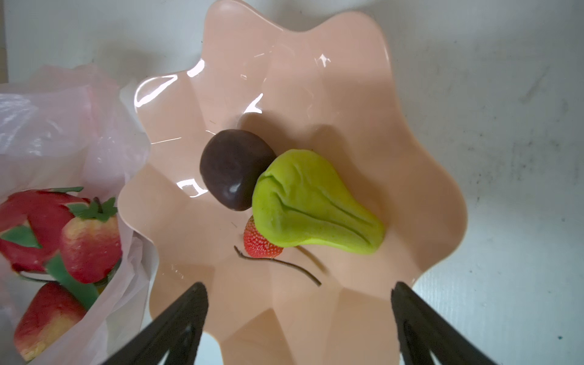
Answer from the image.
To get my fingers lined up with the strawberry @ [258, 246], which way and how far do I move sideways? Answer in meters. Tell me briefly. Answer: Should be 0.031 m to the left.
To get my fingers lined up with the peach scalloped bowl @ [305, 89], which way and how far do I move sideways? Answer in meters. Tell me briefly. Answer: Should be 0.008 m to the right.
How far must the jaws travel forward to reach the level of the peach scalloped bowl? Answer in meters. Answer in a sentence. Answer: The peach scalloped bowl is 0.098 m ahead.
Need the vertical delta between the gripper's pointing axis and the peach scalloped bowl in tool coordinates. Answer in meters. Tell me briefly. Answer: Around 0.074 m up, I think.
if the hand moves 0.1 m straight ahead, does it still fall short of the strawberry @ [258, 246]
Answer yes or no. Answer: No.
